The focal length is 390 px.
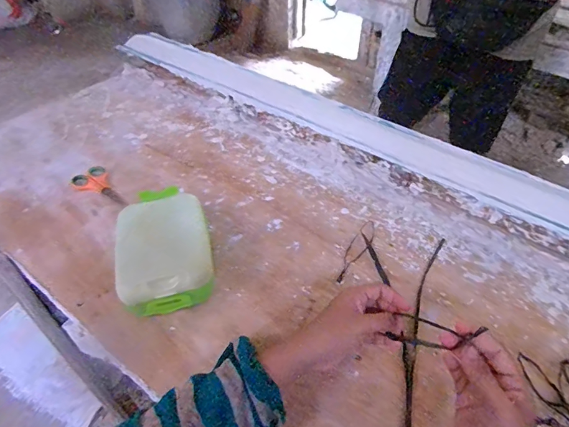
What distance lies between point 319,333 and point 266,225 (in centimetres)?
22.7

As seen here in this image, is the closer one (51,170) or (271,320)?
(271,320)

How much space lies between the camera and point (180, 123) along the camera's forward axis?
797 millimetres

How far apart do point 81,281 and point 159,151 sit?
290 millimetres

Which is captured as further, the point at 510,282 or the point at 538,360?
the point at 510,282

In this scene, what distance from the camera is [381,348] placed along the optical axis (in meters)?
0.466

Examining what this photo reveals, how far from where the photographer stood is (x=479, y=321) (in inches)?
19.44

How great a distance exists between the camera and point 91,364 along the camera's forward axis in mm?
794

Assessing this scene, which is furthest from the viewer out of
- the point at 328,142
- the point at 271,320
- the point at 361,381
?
the point at 328,142

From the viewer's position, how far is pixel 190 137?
0.764 meters

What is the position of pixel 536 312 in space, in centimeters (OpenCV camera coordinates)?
(32.4, 12.7, 50.4)

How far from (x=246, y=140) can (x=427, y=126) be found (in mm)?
738

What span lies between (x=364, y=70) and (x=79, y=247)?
231.9 cm

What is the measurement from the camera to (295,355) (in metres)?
0.411

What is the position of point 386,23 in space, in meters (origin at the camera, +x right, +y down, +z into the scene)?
(0.362, -0.673, 1.392)

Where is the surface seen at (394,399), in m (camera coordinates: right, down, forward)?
(0.120, 0.204, 0.431)

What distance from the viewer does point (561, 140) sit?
78.91 inches

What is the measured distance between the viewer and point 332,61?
2769 mm

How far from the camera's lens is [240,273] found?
540mm

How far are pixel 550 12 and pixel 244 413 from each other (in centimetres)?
110.0

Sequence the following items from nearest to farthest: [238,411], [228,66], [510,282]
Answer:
[238,411]
[510,282]
[228,66]

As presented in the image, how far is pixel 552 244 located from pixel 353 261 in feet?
0.939

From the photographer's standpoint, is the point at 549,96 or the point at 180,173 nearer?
the point at 180,173
